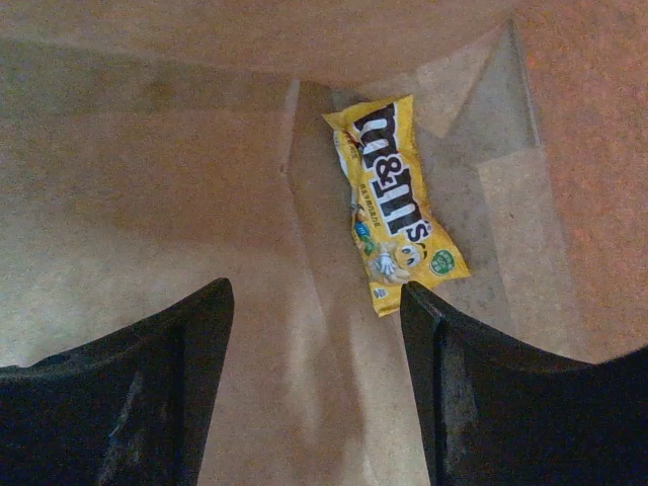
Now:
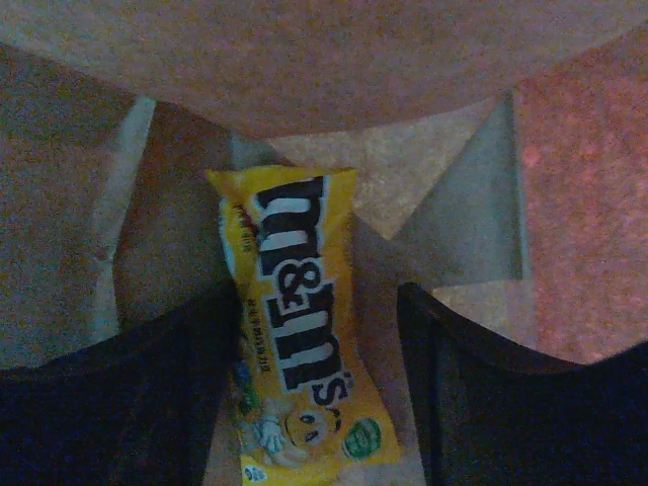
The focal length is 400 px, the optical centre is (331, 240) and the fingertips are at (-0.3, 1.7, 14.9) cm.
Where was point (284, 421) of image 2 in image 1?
[392, 254]
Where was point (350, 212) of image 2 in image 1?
[413, 122]
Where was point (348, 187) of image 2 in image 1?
[409, 107]
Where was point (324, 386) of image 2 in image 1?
[413, 229]
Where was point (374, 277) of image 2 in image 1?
[436, 162]
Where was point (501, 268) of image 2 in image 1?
[521, 141]
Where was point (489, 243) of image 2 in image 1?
[510, 126]
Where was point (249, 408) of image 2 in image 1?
[371, 251]
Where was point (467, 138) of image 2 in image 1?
[486, 58]
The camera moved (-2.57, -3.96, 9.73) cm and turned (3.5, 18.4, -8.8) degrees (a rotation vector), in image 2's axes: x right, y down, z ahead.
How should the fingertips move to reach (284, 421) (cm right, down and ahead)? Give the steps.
Match in image 1: (392, 254)
Lens distortion: small
With the camera's turn undone = (392, 254) rotated by (-3.5, -18.4, 8.8) degrees = (258, 278)
Disparity in y = 278 - 421 = -143 px
Pixels from centre = 278 - 240 = 38 px
Depth = (focal length * move down - pixels from centre * move ahead) / disparity = (400 * (-3.96) - 38 * 9.73) / (-143) = (-1584 - 369.74) / (-143) = -1953.74 / (-143) = 13.7 cm
Right of the camera = (x - centre x) * depth / focal length = (284 - 331) * 13.7 / 400 = -1.6 cm
Down from the camera = (y - centre y) * depth / focal length = (421 - 240) * 13.7 / 400 = 6.2 cm
Offset = (right, down, depth) - fingertips = (-1.6, 6.2, 13.7) - (-0.3, 1.7, 14.9) = (-1.3, 4.5, -1.2) cm
Between the fingers? no
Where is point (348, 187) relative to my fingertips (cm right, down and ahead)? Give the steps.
Match in image 1: (409, 107)
Lens distortion: small
With the camera's turn undone = (409, 107) rotated by (-3.5, -18.4, 8.8) degrees = (296, 139)
Disparity in x = 296 - 348 = -52 px
Pixels from centre = 296 - 331 = -35 px
Depth = (focal length * move right - pixels from centre * move ahead) / disparity = (400 * (-2.57) - (-35) * 9.73) / (-52) = (-1028 - (-340.55)) / (-52) = -687.45 / (-52) = 13.2 cm
Right of the camera = (x - centre x) * depth / focal length = (348 - 331) * 13.2 / 400 = 0.6 cm
Down from the camera = (y - centre y) * depth / focal length = (187 - 240) * 13.2 / 400 = -1.7 cm
Offset = (right, down, depth) - fingertips = (0.6, -1.7, 13.2) - (-0.3, 1.7, 14.9) = (0.9, -3.4, -1.7) cm
Between the fingers? no
